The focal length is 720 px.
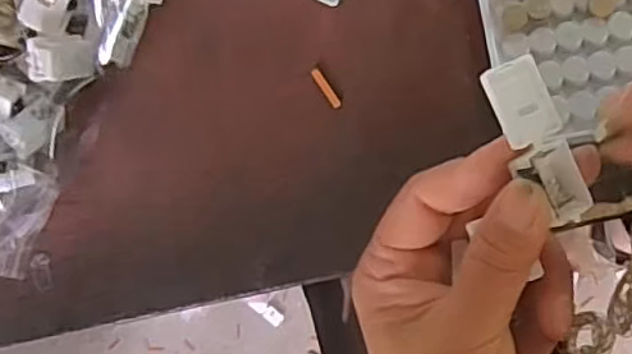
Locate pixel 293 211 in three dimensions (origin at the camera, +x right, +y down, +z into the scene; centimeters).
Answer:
(-1.0, 1.6, 35.3)

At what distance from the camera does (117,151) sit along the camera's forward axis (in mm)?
374

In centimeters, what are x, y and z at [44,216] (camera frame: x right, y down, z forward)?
(-13.1, 1.9, 37.6)

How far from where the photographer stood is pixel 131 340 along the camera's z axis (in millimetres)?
1145

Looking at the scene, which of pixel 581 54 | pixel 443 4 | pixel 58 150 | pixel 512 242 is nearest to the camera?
pixel 512 242

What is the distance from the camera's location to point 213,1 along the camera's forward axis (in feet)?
1.216

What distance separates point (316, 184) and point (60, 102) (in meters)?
0.133

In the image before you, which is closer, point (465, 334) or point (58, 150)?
point (465, 334)

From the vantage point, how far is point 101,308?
37.0 cm

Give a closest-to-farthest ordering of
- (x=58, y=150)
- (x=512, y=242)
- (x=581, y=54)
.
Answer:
1. (x=512, y=242)
2. (x=581, y=54)
3. (x=58, y=150)

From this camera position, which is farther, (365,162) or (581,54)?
(365,162)

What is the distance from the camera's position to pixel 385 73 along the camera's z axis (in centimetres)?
35.1

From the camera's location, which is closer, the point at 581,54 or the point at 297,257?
the point at 581,54

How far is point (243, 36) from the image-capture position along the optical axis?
368 millimetres

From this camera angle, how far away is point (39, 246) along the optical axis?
0.382 metres

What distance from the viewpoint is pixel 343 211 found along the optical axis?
0.344m

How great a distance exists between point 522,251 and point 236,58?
19.5 cm

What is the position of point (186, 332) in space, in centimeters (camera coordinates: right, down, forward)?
(-19.0, 23.2, 112.3)

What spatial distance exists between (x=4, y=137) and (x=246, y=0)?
0.130 metres

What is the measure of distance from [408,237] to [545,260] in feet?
0.161

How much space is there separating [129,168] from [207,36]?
0.249 ft

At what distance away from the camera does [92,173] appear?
1.236ft

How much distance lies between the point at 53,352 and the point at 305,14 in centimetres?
96.2
